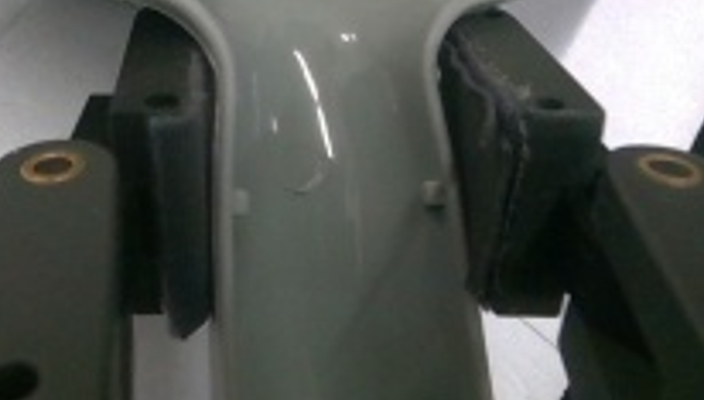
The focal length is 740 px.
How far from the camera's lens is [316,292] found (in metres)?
0.087

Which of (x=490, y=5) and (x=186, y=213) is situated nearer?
(x=186, y=213)

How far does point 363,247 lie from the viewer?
0.293 feet

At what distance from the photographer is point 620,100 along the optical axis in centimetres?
14.2

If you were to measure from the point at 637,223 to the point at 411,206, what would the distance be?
0.088ft

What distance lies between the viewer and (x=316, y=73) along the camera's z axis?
95mm

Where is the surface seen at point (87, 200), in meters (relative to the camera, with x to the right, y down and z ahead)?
(-0.026, 0.000, 0.071)

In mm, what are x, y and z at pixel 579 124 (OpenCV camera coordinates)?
(24, -8, 81)

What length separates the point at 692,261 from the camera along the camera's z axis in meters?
0.070

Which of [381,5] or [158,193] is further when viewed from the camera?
[381,5]

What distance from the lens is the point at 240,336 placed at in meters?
0.085

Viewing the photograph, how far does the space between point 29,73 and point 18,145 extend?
1.1cm

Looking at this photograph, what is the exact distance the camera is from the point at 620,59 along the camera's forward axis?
14.3 cm

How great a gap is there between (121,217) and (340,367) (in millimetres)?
30

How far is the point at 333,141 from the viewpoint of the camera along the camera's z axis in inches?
3.64
